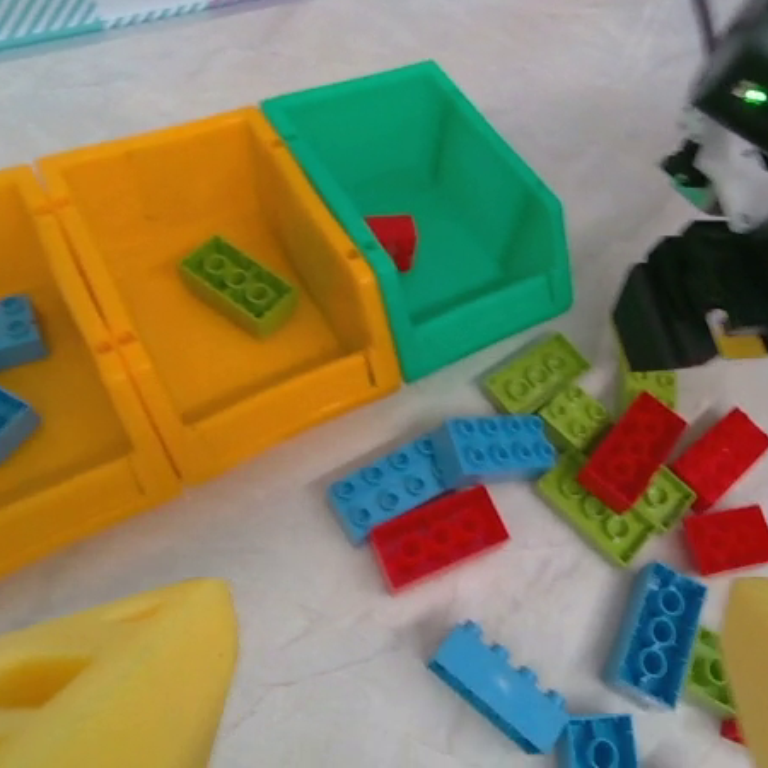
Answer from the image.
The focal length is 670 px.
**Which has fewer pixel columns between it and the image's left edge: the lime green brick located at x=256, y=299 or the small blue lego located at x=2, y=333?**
the small blue lego

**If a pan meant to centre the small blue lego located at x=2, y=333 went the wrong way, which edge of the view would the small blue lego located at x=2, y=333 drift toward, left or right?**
left

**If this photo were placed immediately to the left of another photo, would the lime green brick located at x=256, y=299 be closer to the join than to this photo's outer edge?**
no

